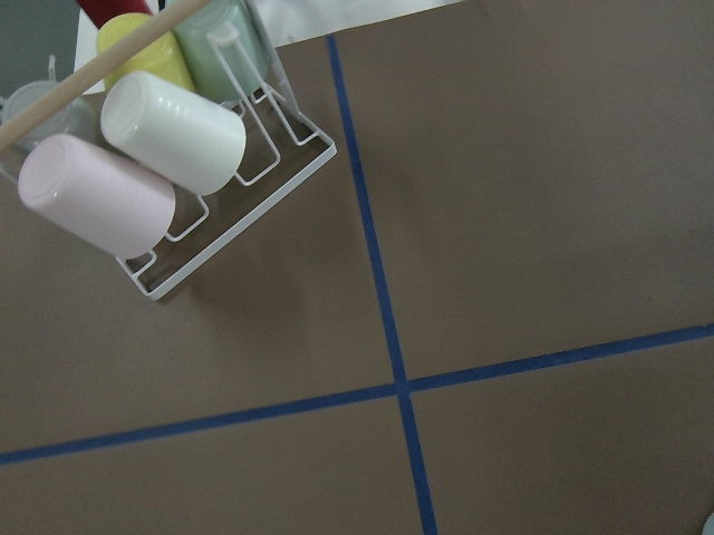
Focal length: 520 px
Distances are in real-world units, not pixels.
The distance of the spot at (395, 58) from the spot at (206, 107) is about 23.5 centimeters.
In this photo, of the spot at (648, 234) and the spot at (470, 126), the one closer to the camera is the spot at (648, 234).
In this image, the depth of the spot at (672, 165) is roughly 44.5 centimeters.
